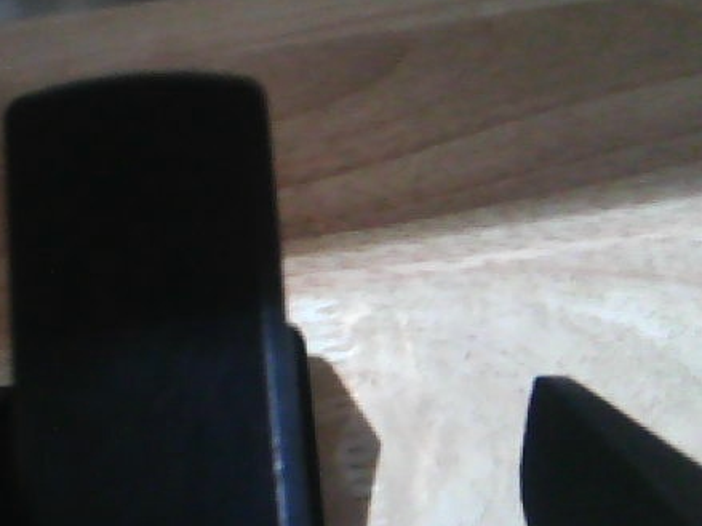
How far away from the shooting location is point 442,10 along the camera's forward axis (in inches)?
8.77

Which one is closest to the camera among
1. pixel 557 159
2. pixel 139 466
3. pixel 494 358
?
pixel 139 466

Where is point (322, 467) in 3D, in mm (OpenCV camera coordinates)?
(-6, 41, 160)

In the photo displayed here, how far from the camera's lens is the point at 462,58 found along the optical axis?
0.703ft

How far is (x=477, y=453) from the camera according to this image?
6.41 inches

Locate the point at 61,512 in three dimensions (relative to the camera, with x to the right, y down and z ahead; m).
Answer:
(-0.033, 0.028, 0.087)

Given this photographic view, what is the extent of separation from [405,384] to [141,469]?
8.8 cm

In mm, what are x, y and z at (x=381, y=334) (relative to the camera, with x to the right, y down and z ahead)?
(7, 16, 175)

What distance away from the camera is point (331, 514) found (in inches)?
6.14

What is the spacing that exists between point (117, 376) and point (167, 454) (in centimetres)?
1.1

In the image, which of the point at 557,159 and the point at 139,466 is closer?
the point at 139,466

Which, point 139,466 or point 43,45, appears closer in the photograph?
point 139,466

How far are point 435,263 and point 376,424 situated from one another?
1.61 inches

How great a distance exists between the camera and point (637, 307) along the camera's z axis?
7.11 inches

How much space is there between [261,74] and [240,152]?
121 millimetres

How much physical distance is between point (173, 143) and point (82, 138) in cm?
1.1

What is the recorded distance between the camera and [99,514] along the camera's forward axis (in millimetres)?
87

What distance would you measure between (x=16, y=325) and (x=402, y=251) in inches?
4.27

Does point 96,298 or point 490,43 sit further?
point 490,43

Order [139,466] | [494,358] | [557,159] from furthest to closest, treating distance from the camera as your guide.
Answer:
1. [557,159]
2. [494,358]
3. [139,466]

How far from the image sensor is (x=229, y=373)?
9.1 cm

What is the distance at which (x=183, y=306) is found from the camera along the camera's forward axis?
92 millimetres

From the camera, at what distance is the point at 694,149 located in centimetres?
20.2
